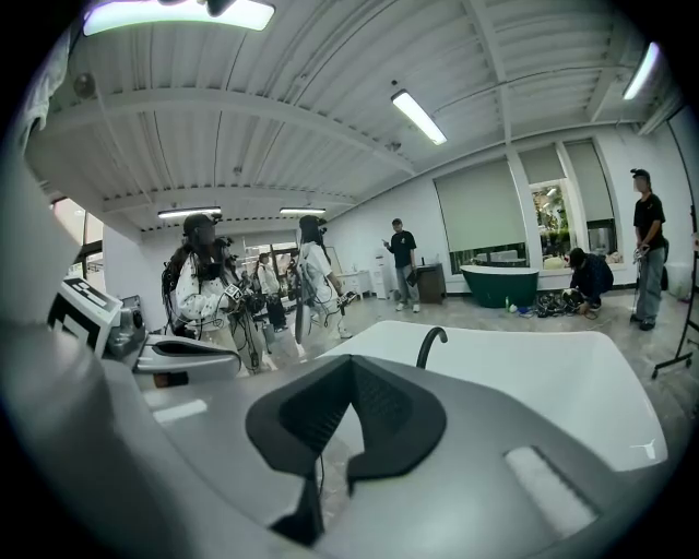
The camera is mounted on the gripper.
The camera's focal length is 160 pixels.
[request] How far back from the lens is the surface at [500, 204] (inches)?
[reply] Around 88.3 in
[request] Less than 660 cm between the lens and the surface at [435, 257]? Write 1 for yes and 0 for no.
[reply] 1
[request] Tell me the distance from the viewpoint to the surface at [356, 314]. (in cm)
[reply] Around 324.3 cm
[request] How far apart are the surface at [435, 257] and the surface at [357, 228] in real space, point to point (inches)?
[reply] Around 89.0 in
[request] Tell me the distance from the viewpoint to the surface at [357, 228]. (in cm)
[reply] Around 451.6 cm
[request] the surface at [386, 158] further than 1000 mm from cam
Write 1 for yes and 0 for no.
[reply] 1
